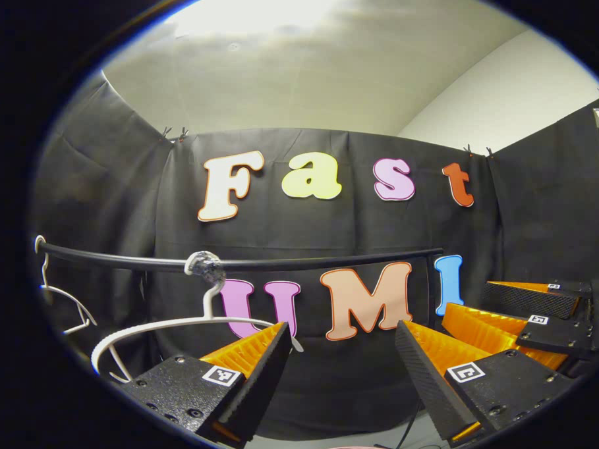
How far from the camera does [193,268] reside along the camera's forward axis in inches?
8.80

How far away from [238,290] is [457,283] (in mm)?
836

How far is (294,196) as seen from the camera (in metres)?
0.765

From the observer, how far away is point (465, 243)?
69.8 cm

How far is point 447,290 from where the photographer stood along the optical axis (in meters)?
0.642

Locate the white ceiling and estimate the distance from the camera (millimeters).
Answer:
(289, 73), 1679 millimeters

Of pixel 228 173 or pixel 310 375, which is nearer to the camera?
pixel 310 375

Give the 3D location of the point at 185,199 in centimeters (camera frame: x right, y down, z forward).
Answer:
(-48.3, -11.8, 78.8)

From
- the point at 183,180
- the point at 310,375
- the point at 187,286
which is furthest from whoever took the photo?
the point at 183,180

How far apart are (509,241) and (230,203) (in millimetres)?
1196

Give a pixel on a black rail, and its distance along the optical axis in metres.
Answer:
(316, 261), 0.281 metres

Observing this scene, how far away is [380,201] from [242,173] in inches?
22.41

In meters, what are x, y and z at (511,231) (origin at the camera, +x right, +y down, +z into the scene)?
(0.933, 0.031, 0.586)

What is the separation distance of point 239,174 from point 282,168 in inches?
6.84

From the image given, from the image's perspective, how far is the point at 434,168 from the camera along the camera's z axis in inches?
35.01

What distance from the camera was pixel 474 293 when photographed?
0.574 m

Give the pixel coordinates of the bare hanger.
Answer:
(184, 322)

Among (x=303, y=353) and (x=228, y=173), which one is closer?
(x=303, y=353)

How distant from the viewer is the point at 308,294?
660 mm

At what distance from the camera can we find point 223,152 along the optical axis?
85.0 cm
